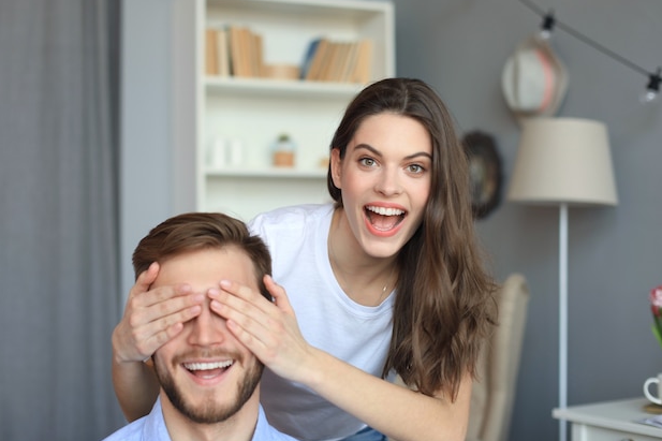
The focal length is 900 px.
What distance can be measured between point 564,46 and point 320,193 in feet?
4.89

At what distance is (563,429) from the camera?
293 centimetres

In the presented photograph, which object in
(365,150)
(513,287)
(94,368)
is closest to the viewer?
(365,150)

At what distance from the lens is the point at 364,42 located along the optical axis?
4164 mm

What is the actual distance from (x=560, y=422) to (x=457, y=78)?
1.59m

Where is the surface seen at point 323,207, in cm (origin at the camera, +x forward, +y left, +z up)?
(201, 2, 3)

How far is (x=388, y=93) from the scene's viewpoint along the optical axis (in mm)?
1758

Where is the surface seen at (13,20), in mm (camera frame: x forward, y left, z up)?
(3353, 1177, 740)

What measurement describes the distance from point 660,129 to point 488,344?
0.86 metres

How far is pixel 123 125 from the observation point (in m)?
4.11

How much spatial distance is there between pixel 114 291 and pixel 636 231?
196 cm

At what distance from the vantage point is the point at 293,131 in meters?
4.30

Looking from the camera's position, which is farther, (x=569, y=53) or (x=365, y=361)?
(x=569, y=53)

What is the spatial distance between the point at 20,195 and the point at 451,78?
186cm

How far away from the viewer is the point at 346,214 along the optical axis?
73.9 inches

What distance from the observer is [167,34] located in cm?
423

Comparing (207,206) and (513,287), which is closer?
(513,287)

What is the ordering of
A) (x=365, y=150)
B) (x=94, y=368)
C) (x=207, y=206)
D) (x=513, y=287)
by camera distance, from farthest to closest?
(x=207, y=206) → (x=94, y=368) → (x=513, y=287) → (x=365, y=150)

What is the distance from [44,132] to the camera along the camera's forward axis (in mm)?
3417

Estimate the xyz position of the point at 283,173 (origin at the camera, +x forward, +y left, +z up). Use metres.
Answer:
(3.97, 0.21, 0.21)

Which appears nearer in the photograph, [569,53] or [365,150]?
[365,150]

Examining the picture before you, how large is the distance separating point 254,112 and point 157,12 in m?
0.65

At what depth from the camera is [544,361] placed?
335 centimetres
